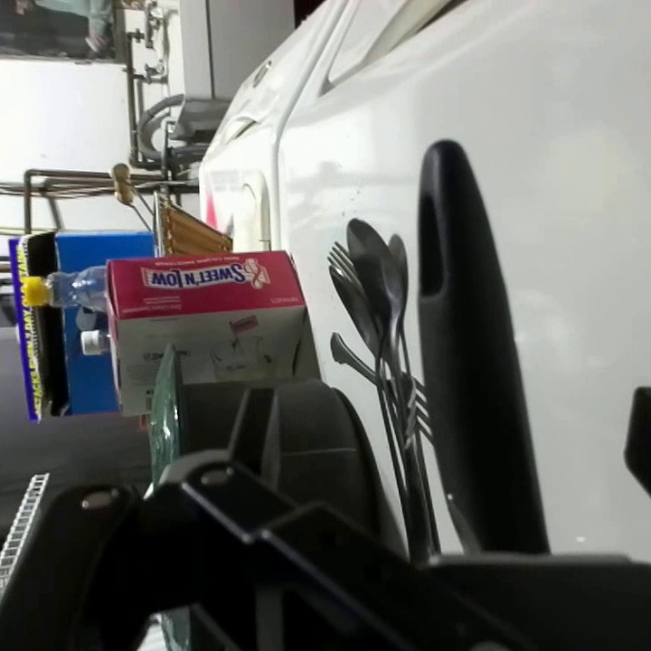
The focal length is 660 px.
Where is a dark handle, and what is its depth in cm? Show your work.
Location: (475, 391)
Edges: (423, 358), (514, 344)
Size in the image = sqrt((514 - 423)**2 + (358 - 344)**2) = 92 px
True size ~ 2.2 cm
Depth = focal length * true size / size in the image = 660 * 2.2 / 92 = 15.8 cm
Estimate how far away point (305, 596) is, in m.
0.089
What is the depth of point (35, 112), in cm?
226.8
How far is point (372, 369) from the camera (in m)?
0.395
